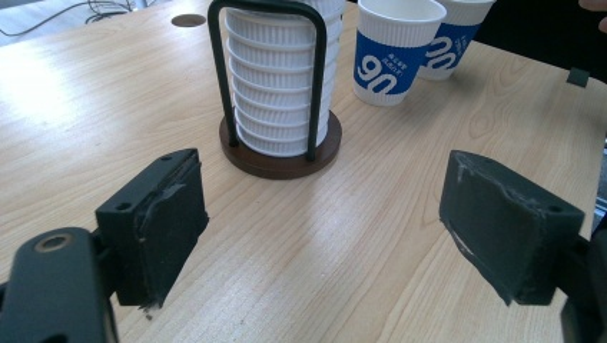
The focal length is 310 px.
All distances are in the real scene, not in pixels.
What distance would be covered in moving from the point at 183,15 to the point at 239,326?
1.500ft

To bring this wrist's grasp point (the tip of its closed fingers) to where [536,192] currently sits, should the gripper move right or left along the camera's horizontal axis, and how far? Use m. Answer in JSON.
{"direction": "right", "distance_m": 0.046}

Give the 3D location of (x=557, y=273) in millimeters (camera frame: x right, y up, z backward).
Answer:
(56, -23, -69)

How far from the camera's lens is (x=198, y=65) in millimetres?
364

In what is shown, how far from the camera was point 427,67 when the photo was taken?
364mm

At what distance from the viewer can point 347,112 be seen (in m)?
0.317

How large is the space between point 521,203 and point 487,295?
156 mm

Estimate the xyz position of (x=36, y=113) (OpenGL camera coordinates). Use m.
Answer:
(-0.248, 0.054, -0.287)

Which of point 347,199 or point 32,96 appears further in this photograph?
point 32,96

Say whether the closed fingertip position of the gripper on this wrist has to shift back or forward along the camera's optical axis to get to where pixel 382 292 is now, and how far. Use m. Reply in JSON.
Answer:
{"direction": "forward", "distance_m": 0.080}

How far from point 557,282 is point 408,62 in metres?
0.253

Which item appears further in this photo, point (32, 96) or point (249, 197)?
point (32, 96)

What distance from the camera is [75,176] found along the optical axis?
0.239m

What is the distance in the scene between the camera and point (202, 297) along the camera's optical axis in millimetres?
182

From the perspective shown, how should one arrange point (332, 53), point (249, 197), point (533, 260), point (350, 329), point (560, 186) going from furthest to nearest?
1. point (560, 186)
2. point (249, 197)
3. point (332, 53)
4. point (350, 329)
5. point (533, 260)

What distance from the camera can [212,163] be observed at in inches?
10.11

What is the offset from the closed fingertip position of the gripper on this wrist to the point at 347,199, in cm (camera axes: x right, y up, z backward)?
(2.4, -1.9, -12.8)

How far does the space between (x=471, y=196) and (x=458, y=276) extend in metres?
0.141

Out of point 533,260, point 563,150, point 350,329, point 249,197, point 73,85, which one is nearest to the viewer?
point 533,260

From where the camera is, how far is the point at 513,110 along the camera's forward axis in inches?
13.36

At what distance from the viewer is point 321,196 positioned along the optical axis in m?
0.240

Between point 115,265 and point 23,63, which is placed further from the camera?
point 23,63

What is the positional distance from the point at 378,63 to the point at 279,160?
0.445 feet

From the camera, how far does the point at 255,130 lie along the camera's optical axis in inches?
9.30

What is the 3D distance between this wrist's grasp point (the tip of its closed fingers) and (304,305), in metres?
0.106

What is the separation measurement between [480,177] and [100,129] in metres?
0.304

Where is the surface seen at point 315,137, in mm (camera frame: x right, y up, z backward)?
(9, 26, -235)
